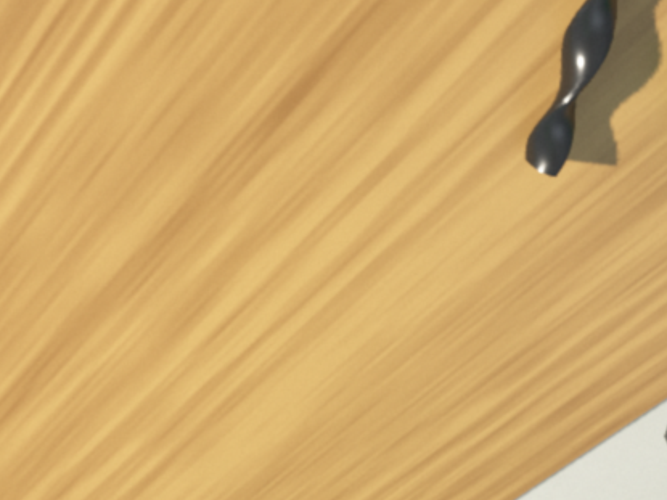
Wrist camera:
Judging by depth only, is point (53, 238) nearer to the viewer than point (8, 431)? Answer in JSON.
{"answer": true}
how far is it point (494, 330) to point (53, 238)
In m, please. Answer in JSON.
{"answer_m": 0.134}
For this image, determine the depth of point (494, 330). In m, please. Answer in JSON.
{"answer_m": 0.244}
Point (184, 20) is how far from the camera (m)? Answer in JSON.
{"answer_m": 0.185}
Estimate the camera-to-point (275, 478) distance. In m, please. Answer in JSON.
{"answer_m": 0.279}
